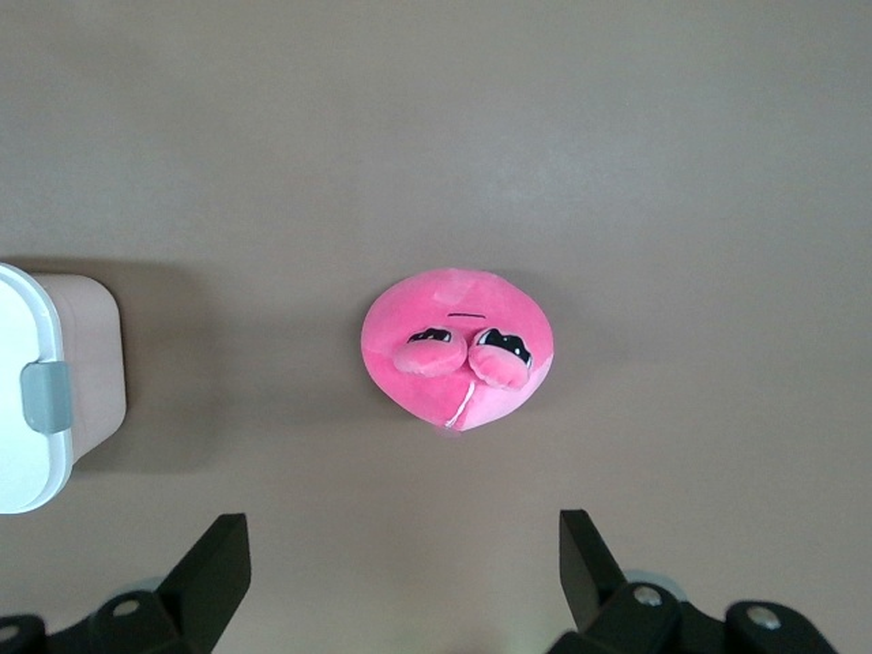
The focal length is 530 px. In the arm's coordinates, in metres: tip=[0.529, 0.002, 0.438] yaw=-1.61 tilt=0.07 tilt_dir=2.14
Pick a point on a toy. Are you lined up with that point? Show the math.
Toy: at (457, 348)
Spot straight below the gripper: (442, 352)
Offset right in the image ≈ 0.012 m
Offset up in the image ≈ 0.002 m
Image right, in the arm's axes = (cos(yaw), sin(yaw)) = (cos(-1.61), sin(-1.61)) = (-0.039, -0.999)
Image up, in the arm's axes = (-sin(yaw), cos(yaw)) = (0.999, -0.039)
Move = offset right · image right + offset up · image up = 0.012 · (-0.039, -0.999) + 0.002 · (0.999, -0.039) = (0.002, -0.012) m
Goal = tip + move = (0.529, 0.002) + (0.002, -0.012) = (0.531, -0.010) m
Distance to move = √(0.002² + (-0.012)²) = 0.012 m
Lined up (within 0.02 m)? 0.012 < 0.02, so yes
